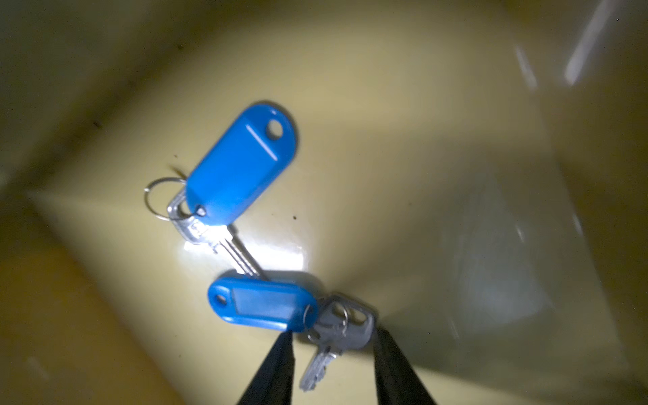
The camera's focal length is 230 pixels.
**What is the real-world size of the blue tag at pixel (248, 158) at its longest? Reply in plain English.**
I'd guess 46 millimetres.

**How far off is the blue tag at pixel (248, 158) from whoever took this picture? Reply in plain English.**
Its depth is about 82 millimetres.

